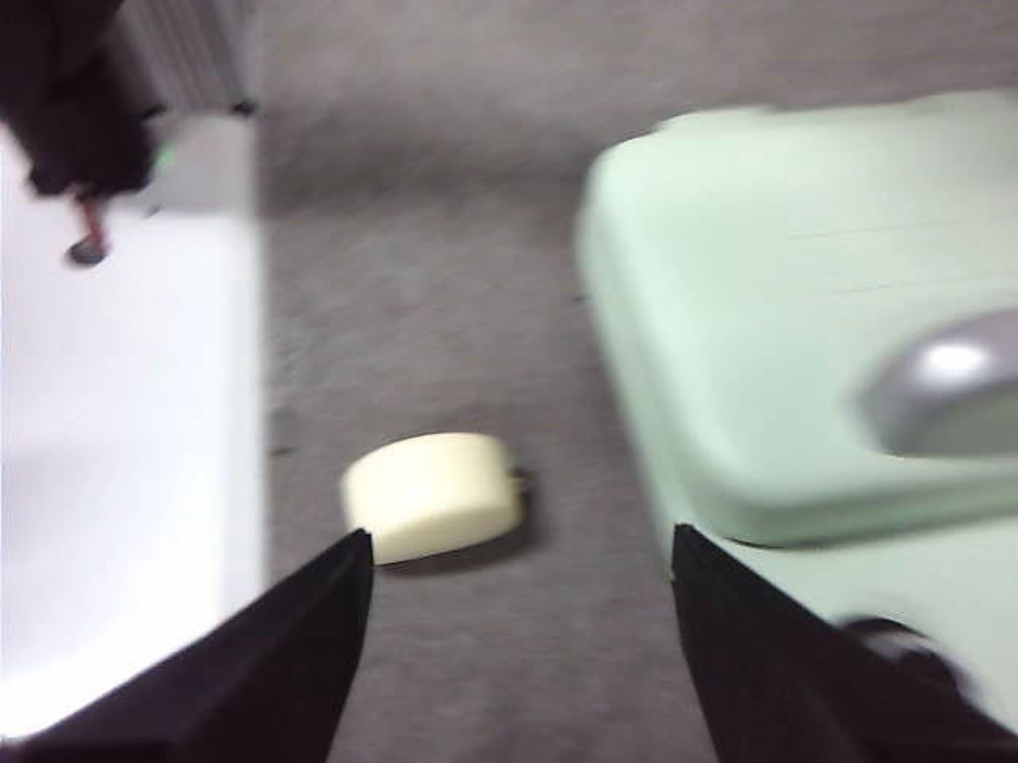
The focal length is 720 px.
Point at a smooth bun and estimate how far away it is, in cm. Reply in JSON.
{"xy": [433, 495], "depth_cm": 25.1}
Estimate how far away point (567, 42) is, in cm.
46.1
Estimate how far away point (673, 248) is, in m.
0.252
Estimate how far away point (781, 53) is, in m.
0.463
